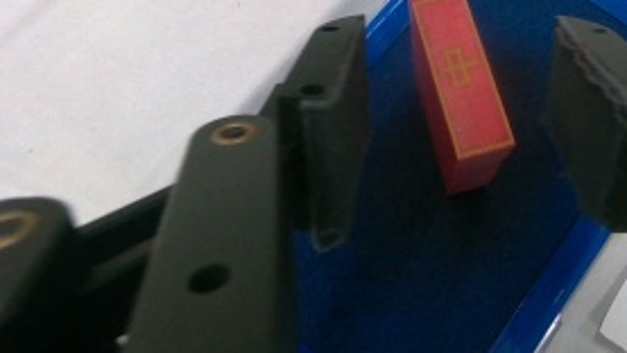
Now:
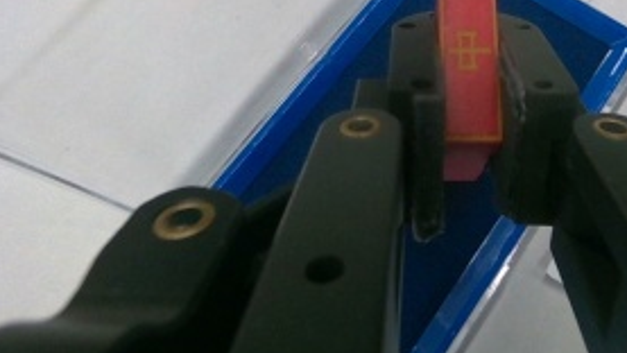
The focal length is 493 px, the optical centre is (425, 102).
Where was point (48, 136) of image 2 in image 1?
[9, 135]
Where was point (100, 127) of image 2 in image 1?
[72, 127]
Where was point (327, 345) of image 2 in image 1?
on the gripper
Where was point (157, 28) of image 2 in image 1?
[145, 13]
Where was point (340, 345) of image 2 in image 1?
on the gripper
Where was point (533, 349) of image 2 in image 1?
out of view
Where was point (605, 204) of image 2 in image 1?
on the gripper
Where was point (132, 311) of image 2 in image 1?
on the gripper
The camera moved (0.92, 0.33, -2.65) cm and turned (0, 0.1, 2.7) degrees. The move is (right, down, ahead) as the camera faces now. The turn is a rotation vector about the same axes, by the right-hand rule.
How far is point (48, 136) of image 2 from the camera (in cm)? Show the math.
Match in image 1: (9, 135)
Lens distortion: small
Without the rotation = (9, 135) rotated by (0, -0.1, -2.7) degrees = (10, 155)
Shift in x = 10 - 48 = -38 px
Pixels from centre = 10 - 425 = -415 px
Depth = (focal length * move right - pixels from centre * move ahead) / shift = (493 * 0.92 - (-415) * (-2.65)) / (-38) = (453.56 - 1099.75) / (-38) = -646.19 / (-38) = 17.0 cm
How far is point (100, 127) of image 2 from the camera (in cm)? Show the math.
Match in image 1: (72, 127)
Lens distortion: small
Without the rotation = (72, 127) rotated by (0, -0.1, -2.7) degrees = (72, 144)
Shift in x = 72 - 100 = -28 px
Pixels from centre = 72 - 425 = -353 px
Depth = (focal length * move right - pixels from centre * move ahead) / shift = (493 * 0.92 - (-353) * (-2.65)) / (-28) = (453.56 - 935.45) / (-28) = -481.89 / (-28) = 17.2 cm
